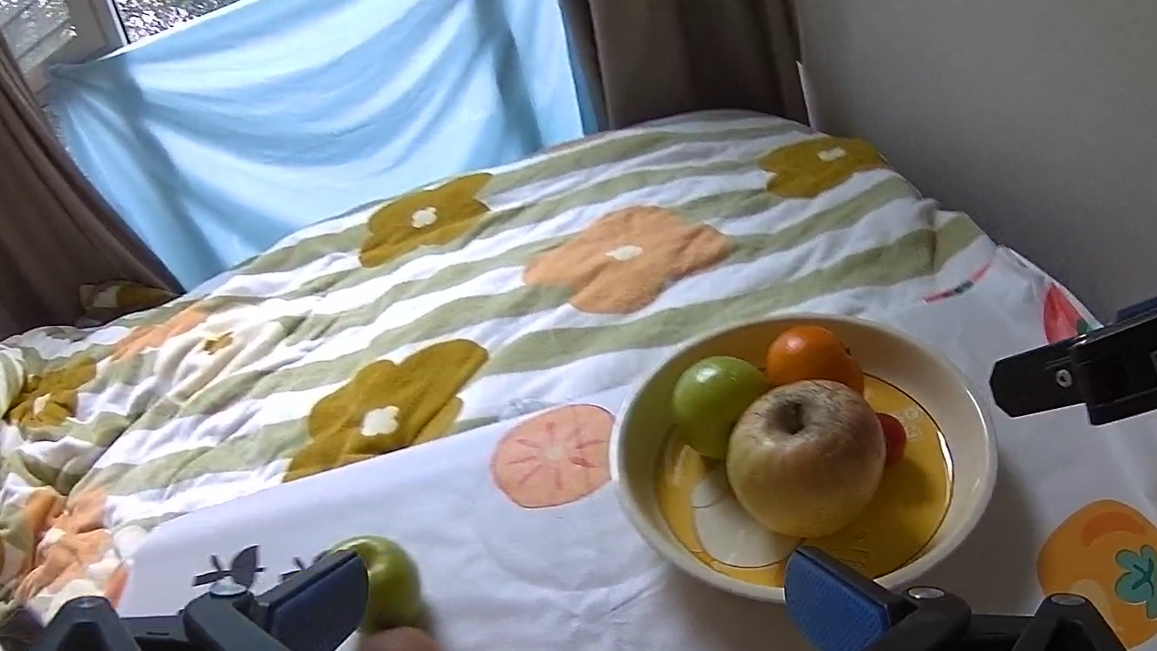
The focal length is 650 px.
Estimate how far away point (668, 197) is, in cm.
102.3
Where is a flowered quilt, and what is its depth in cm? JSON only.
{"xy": [496, 292], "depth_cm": 91.9}
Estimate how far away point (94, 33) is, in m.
1.088
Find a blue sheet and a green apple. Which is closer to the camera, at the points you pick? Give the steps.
Blue sheet: pixel (409, 64), depth ≈ 138.3 cm
Green apple: pixel (715, 391), depth ≈ 32.6 cm
Comparison: 32.6 < 138.3
Closer to the camera: green apple
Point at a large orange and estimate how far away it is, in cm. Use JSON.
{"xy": [802, 351], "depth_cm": 32.4}
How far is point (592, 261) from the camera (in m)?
0.919
